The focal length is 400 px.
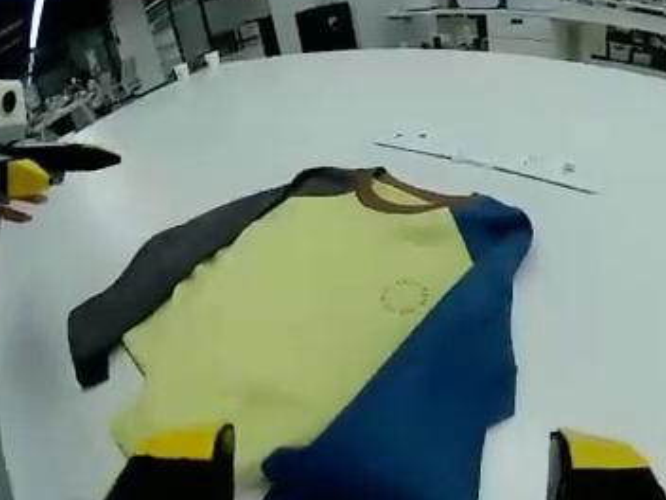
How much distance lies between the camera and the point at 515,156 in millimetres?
413

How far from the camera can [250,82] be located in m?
1.108

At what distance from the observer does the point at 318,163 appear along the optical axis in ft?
1.650

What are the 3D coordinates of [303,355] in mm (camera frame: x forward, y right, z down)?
(254, -20, 68)

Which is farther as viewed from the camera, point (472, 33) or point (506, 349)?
point (472, 33)

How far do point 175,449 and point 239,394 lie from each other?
14.8 centimetres

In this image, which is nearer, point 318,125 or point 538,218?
point 538,218

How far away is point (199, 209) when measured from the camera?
48.0 cm

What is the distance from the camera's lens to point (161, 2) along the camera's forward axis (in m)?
4.601

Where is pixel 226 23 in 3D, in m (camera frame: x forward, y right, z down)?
(4.965, -1.641, -3.229)

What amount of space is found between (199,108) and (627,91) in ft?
3.292

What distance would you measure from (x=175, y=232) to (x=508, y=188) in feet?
1.201

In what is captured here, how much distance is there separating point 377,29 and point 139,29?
13.250 feet

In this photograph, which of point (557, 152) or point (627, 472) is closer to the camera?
point (627, 472)

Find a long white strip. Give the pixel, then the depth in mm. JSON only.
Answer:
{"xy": [487, 158], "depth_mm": 423}

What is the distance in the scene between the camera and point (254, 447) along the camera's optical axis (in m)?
0.194

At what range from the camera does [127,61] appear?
4673 millimetres

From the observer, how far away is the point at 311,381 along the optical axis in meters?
0.232
